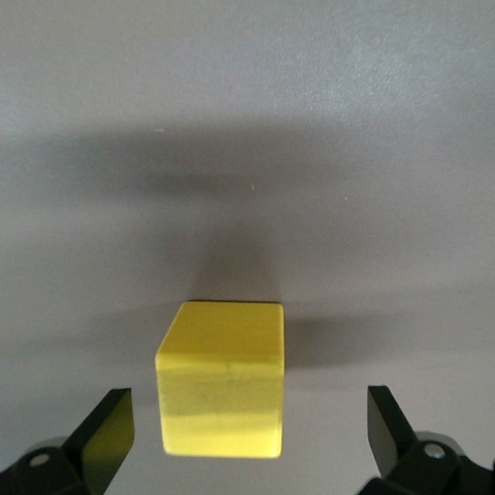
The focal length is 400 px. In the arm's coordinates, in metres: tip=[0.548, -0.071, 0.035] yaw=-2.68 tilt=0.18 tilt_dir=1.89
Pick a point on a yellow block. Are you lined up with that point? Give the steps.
Yellow block: at (220, 353)
Where the gripper would land: (250, 394)
Error right in the picture ≈ -0.010 m
Error up in the picture ≈ 0.025 m
Picture right, in the arm's axes = (cos(yaw), sin(yaw)) = (cos(-2.68), sin(-2.68)) = (-0.895, -0.445)
Picture up, in the arm's axes = (-sin(yaw), cos(yaw)) = (0.445, -0.895)
Move = error right · picture right + error up · picture up = -0.010 · (-0.895, -0.445) + 0.025 · (0.445, -0.895) = (0.020, -0.018) m
Target = tip + move = (0.548, -0.071) + (0.020, -0.018) = (0.568, -0.089) m
Distance to move = √(0.020² + (-0.018)²) = 0.027 m
Lined up (within 0.02 m)? 0.027 ≥ 0.02, so no
